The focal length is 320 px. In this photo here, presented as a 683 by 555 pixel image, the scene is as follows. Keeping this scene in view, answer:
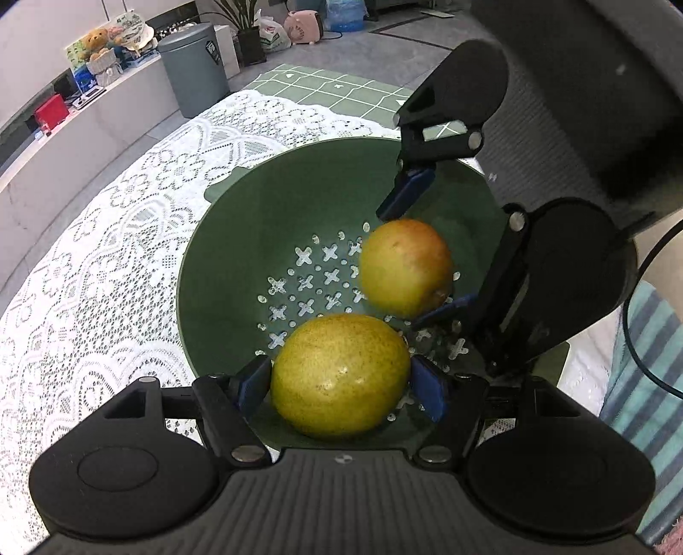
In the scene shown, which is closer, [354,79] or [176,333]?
[176,333]

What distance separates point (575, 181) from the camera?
0.259 ft

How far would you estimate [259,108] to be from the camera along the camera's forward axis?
0.382m

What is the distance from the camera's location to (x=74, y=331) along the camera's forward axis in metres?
0.227

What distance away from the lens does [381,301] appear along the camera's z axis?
0.185 metres

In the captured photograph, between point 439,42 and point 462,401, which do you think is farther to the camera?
point 439,42

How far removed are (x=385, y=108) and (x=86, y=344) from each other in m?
0.433

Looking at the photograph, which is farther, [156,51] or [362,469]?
[156,51]

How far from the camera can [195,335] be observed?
143mm

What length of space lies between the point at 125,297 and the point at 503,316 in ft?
0.965

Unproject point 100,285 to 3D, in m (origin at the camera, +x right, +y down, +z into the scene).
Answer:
(-0.243, 0.000, 0.251)

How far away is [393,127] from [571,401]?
34.8 cm

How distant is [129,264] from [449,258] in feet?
0.931

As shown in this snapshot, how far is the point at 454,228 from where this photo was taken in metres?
0.214

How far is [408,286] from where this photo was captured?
171mm

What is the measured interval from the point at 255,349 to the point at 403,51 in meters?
1.914

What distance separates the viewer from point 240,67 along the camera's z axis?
1.403 metres

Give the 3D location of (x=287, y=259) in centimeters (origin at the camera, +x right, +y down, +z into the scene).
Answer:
(-4.3, -2.0, 24.1)

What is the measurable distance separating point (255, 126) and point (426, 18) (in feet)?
9.101

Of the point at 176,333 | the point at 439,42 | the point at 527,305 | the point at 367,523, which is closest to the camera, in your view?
the point at 367,523

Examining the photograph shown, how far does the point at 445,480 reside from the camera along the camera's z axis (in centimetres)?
5.2

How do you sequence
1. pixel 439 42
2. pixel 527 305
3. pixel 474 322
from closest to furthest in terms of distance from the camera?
pixel 527 305 < pixel 474 322 < pixel 439 42

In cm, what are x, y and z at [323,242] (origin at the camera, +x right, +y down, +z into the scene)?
(-1.6, -3.4, 25.1)
